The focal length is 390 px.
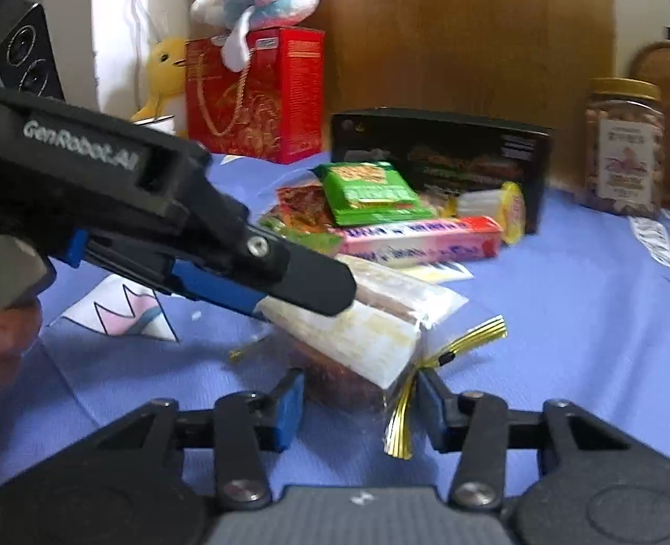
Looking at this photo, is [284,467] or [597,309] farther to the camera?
[597,309]

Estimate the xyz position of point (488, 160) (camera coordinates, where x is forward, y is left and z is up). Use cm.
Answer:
(28.7, -12.1, 9.0)

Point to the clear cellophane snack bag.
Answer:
[365,336]

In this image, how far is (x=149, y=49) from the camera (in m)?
0.72

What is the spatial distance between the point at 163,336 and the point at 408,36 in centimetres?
49.1

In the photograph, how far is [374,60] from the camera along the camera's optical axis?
0.51 meters

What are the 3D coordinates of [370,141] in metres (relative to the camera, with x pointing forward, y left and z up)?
(0.335, -0.030, 0.117)

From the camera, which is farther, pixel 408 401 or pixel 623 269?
pixel 623 269

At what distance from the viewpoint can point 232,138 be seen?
1.794ft

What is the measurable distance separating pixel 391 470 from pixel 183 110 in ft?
2.04

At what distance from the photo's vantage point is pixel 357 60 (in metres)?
0.52

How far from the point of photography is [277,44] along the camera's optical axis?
44.7 cm

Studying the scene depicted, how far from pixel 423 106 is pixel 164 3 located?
616 mm

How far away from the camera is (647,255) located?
234 millimetres

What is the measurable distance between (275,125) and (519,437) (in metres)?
0.50

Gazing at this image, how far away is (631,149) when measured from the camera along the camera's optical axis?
308 millimetres

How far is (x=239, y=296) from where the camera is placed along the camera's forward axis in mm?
172
